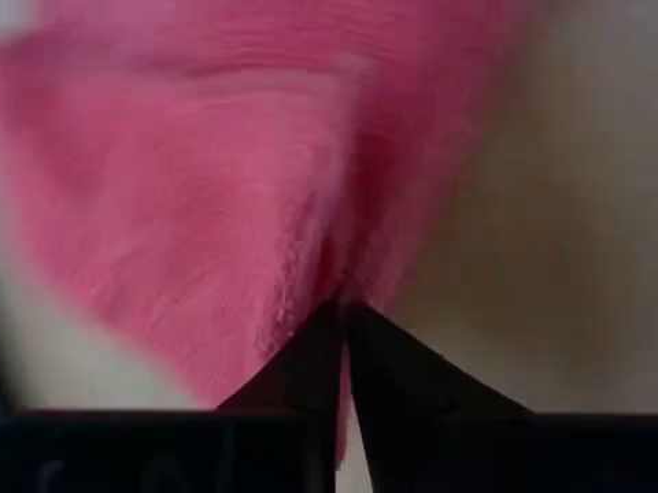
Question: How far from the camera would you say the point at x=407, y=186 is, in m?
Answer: 0.106

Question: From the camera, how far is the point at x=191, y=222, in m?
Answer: 0.139

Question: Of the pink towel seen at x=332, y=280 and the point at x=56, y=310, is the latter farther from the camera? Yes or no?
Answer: yes

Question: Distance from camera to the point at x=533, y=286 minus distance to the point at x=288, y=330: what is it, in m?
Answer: -0.032

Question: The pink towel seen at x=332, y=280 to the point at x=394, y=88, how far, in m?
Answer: 0.050

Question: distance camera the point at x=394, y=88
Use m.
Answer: 0.102

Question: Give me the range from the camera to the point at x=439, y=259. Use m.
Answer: 0.105

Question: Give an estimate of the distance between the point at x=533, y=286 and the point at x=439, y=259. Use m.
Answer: 0.021

